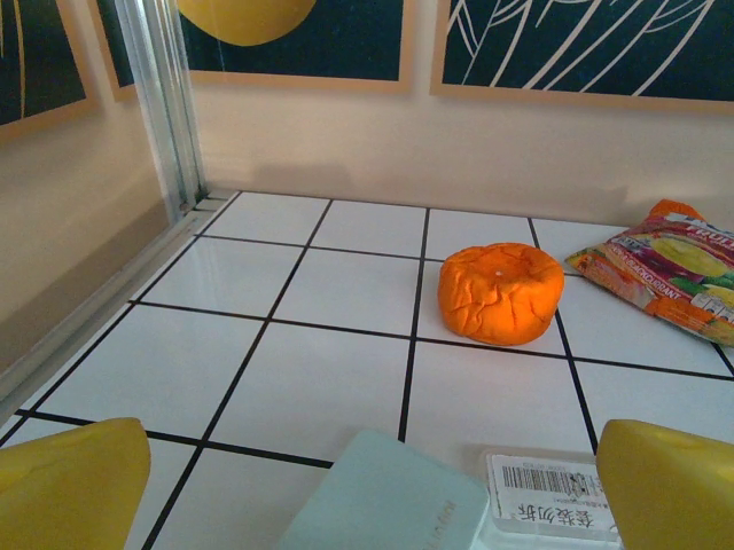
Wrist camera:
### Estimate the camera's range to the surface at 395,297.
33.5 centimeters

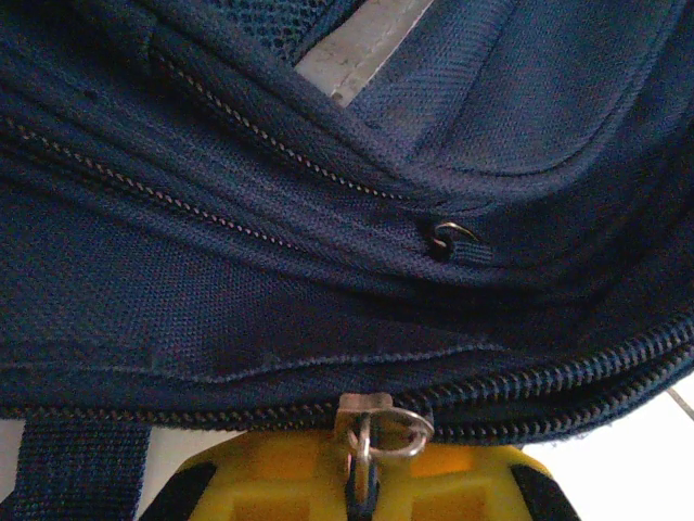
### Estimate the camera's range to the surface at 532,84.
10.3 centimeters

